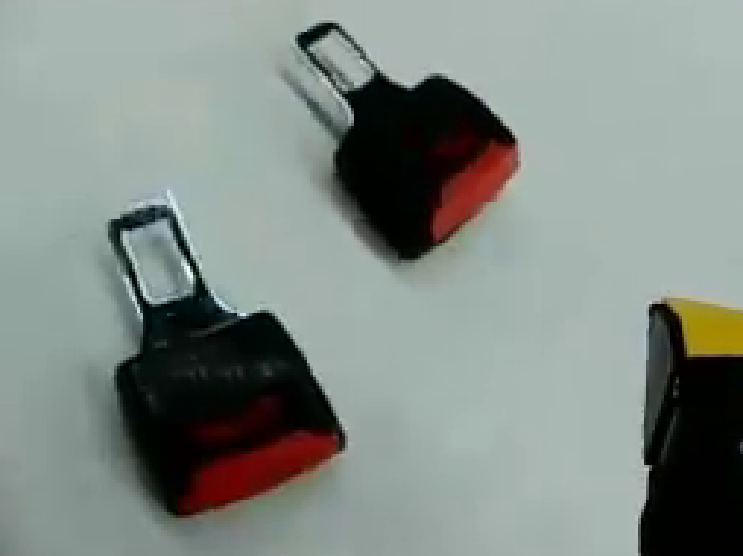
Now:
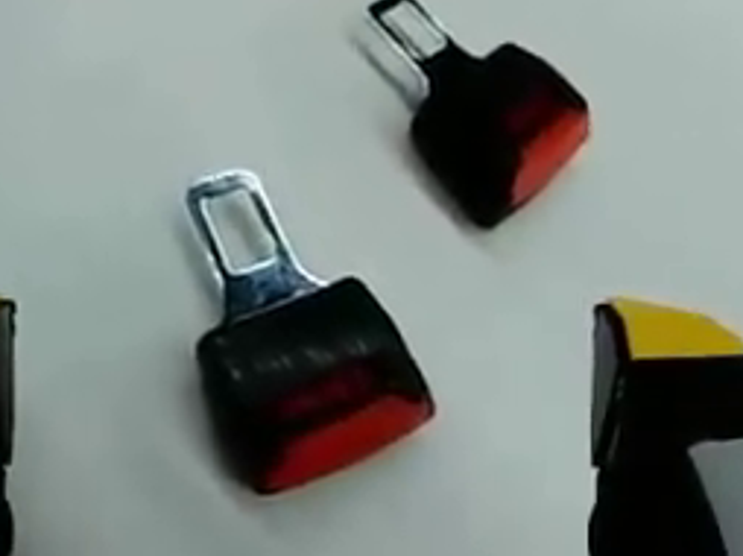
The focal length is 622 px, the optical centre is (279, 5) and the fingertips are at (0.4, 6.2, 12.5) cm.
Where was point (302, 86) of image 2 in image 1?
[228, 116]
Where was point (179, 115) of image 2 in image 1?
[107, 142]
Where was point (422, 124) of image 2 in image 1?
[346, 155]
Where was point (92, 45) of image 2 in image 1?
[25, 72]
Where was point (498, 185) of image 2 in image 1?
[420, 220]
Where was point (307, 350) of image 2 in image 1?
[222, 380]
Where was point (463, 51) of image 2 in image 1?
[391, 82]
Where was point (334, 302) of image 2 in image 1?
[249, 335]
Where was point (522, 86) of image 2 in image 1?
[448, 118]
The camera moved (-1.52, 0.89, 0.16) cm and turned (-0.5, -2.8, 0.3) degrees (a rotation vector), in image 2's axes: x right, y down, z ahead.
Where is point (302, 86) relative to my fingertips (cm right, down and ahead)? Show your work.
In image 1: (228, 116)
Lens distortion: small
Without the rotation = (228, 116) rotated by (0.5, 2.8, -0.3) degrees = (259, 110)
Parallax in x = 259 - 302 = -43 px
Pixels from centre = 259 - 279 = -20 px
Depth = (focal length * move right - pixels from centre * move ahead) / parallax = (622 * (-1.52) - (-20) * 0.16) / (-43) = (-945.44 - (-3.2)) / (-43) = -942.24 / (-43) = 21.9 cm
Right of the camera = (x - centre x) * depth / focal length = (302 - 279) * 21.9 / 622 = 0.8 cm
Down from the camera = (y - centre y) * depth / focal length = (86 - 5) * 21.9 / 622 = 2.9 cm
From the fingertips = (right, down, depth) - fingertips = (0.8, 2.9, 21.9) - (0.4, 6.2, 12.5) = (0.4, -3.3, 9.4) cm
If I closed now, would that point be between the fingertips? no
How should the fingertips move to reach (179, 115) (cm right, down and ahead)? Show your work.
In image 1: (107, 142)
Lens distortion: too large to triangulate
Depth ≈ 20.2 cm
Right of the camera = (x - centre x) * depth / focal length = (179 - 279) * 20.2 / 622 = -3.2 cm
Down from the camera = (y - centre y) * depth / focal length = (115 - 5) * 20.2 / 622 = 3.6 cm
From the fingertips = (right, down, depth) - fingertips = (-3.2, 3.6, 20.2) - (0.4, 6.2, 12.5) = (-3.6, -2.6, 7.7) cm
If I closed now, would that point be between the fingertips? no
